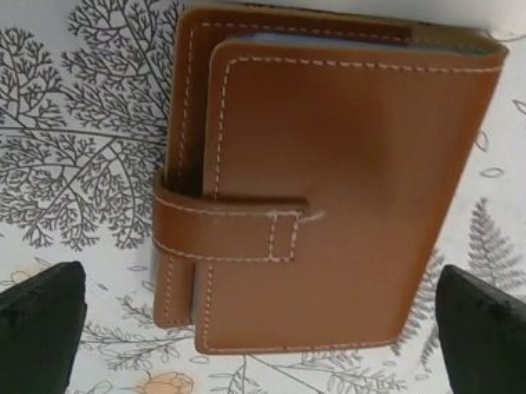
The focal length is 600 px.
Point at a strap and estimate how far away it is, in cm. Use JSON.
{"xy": [223, 231], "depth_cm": 15.6}
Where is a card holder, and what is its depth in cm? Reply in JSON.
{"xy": [328, 102], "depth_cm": 13.9}
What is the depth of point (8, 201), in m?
0.17
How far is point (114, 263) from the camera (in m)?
0.19
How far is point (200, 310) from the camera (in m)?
0.17
